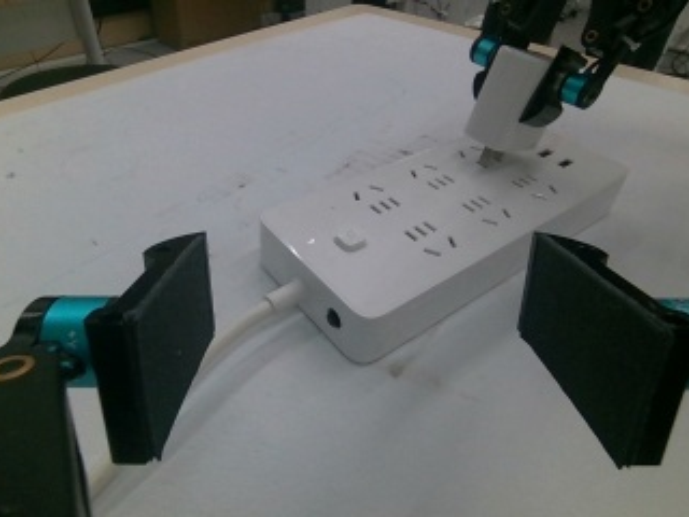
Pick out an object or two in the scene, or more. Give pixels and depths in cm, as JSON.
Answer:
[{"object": "charger", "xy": [511, 98], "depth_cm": 25.1}]

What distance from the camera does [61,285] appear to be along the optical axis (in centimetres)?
22.3

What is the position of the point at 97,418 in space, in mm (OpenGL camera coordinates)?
(-94, -61, -173)

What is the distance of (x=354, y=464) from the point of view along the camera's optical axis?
0.552ft

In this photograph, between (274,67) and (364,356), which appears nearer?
(364,356)

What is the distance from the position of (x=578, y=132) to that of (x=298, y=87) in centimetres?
24.7

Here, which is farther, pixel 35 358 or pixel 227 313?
pixel 227 313

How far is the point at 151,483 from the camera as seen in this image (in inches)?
6.16

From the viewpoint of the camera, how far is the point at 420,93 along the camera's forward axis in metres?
0.437

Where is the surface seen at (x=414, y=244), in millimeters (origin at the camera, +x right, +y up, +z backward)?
(32, 7, -219)

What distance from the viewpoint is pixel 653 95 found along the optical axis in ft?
1.565

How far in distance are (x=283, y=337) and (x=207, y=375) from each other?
3.7cm

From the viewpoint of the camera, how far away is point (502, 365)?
0.207m

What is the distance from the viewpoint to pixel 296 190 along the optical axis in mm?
300

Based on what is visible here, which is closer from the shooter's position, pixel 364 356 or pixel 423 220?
pixel 364 356

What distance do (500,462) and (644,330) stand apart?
11.9 cm

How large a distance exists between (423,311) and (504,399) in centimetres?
4.8

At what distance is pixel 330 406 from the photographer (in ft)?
0.608
